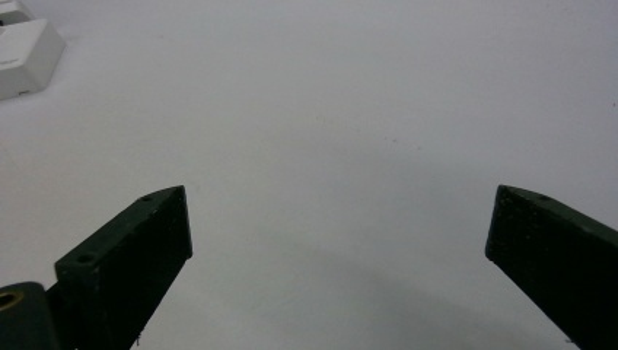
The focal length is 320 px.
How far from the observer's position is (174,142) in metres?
0.20

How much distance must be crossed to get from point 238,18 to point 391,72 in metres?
0.17

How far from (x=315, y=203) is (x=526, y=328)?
0.10 meters

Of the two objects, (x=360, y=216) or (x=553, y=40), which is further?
(x=553, y=40)

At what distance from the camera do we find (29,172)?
199mm

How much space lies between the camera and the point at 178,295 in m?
0.14

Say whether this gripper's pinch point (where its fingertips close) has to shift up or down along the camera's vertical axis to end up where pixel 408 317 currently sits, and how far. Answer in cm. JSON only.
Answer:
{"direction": "down", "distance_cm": 5.0}

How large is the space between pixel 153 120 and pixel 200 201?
8.7 centimetres

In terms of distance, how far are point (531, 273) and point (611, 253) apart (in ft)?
0.07

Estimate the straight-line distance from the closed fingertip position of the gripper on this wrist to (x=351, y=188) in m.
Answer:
0.06

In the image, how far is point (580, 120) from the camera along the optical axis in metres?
0.18

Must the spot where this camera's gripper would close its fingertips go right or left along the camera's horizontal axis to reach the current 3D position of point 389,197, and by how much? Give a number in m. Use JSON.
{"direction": "right", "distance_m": 0.033}

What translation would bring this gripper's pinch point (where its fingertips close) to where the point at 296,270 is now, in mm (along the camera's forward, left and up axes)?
(30, 14, -36)

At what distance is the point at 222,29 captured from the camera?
11.67 inches

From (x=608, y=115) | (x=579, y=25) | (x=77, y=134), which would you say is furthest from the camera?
(x=579, y=25)

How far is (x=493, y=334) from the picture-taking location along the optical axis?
0.12 metres

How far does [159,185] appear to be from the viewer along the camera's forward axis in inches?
7.13

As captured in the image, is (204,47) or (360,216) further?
(204,47)

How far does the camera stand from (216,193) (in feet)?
0.57

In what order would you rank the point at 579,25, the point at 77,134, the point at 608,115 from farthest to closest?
the point at 579,25, the point at 77,134, the point at 608,115

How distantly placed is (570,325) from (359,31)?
0.25m

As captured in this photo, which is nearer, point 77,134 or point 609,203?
point 609,203

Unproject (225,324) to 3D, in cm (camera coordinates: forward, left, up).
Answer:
(13.0, 3.4, -6.2)

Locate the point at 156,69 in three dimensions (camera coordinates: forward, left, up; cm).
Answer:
(26.3, 12.6, 8.8)

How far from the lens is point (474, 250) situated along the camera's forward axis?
0.459 ft

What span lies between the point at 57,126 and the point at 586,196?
0.33 m

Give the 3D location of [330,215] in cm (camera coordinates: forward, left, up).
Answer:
(15.8, -1.1, -2.0)
